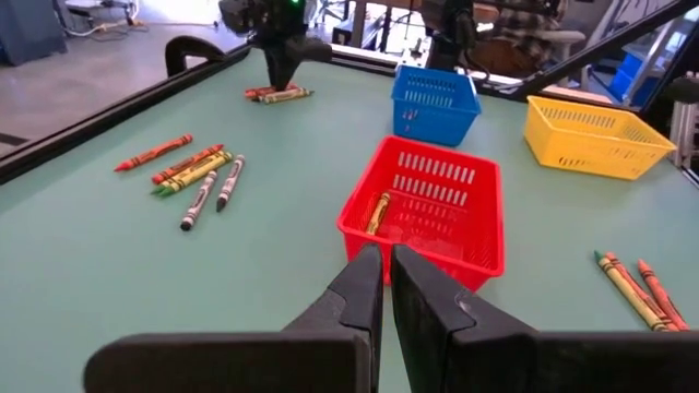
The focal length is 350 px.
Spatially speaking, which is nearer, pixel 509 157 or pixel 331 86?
pixel 509 157

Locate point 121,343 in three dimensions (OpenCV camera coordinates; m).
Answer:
(-0.024, 0.015, 0.036)

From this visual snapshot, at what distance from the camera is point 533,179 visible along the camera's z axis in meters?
0.442

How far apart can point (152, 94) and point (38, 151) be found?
0.548 ft

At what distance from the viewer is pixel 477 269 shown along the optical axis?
230 mm

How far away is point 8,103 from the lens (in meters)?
2.151

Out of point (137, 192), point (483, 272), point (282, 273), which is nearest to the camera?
point (483, 272)

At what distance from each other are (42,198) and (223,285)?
8.01 inches

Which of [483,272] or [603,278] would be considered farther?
[603,278]

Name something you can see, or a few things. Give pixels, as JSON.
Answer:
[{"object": "red plastic mesh tray", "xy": [429, 213]}]

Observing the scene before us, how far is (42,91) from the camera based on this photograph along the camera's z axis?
2.335m

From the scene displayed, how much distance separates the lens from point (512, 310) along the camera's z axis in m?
0.274

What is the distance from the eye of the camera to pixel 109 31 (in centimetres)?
353.5

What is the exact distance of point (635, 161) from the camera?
0.441m

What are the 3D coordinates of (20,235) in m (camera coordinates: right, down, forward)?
(-0.266, 0.028, 0.279)

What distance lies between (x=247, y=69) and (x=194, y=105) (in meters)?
0.178

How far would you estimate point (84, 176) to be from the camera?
0.348 metres

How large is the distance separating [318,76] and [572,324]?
553 millimetres
